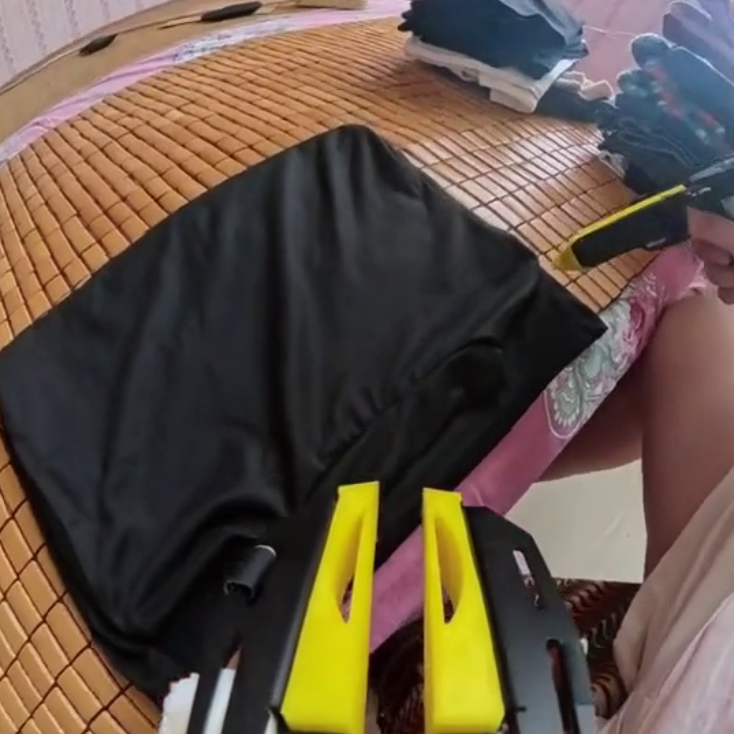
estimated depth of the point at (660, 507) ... 306mm
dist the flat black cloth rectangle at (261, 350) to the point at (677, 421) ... 423mm
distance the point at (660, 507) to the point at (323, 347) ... 371mm
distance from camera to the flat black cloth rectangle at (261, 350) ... 313mm
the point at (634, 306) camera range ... 408mm
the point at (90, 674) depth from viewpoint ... 187mm
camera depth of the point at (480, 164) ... 490mm
